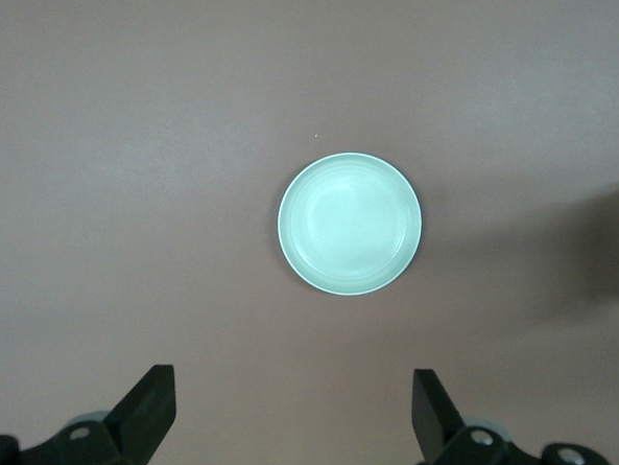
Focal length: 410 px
- Where along the depth axis is the surface at 121,289, counting from the camera in cm? Round it. Tell me briefly.
- Maybe 57 cm.
- Is the surface at 387,410 farther from the camera than the surface at 151,395, or is it the other way around? Tell me briefly.
- My answer is the surface at 387,410.
- I need to know if the surface at 95,62 is closer than 90 cm to the camera. Write 1 for yes and 0 for no.
- 1
- Depth estimate for the surface at 388,435, please. [cm] Round it. Tell me briefly.
- Estimated at 58 cm.
- how far away is the surface at 588,398 from the camera in this shot
[cm] Round it. Tell me briefly.
- It's roughly 55 cm from the lens.
- 28 cm: is the surface at 46,332 farther than that from the camera? Write 1 for yes and 0 for no.
- 1
